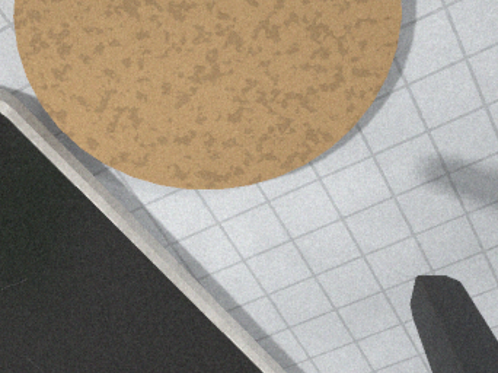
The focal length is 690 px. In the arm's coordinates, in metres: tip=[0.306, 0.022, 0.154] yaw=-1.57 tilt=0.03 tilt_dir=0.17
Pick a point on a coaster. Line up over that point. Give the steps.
Coaster: pixel (207, 13)
Where the gripper would land: (183, 56)
Offset right in the image ≈ 0.005 m
Offset up in the image ≈ 0.011 m
Image right, in the arm's axes = (cos(yaw), sin(yaw)) = (cos(-1.57), sin(-1.57)) = (0.001, -1.000)
Image up, in the arm's axes = (-sin(yaw), cos(yaw)) = (1.000, 0.001)
Move = offset right × image right + offset up × image up = 0.005 × (0.001, -1.000) + 0.011 × (1.000, 0.001) = (0.011, -0.005) m
Goal = tip + move = (0.306, 0.022) + (0.011, -0.005) = (0.317, 0.017) m
Length of the move = √(0.011² + (-0.005)²) = 0.012 m
Already lined up (within 0.02 m)? 0.012 < 0.02, so yes
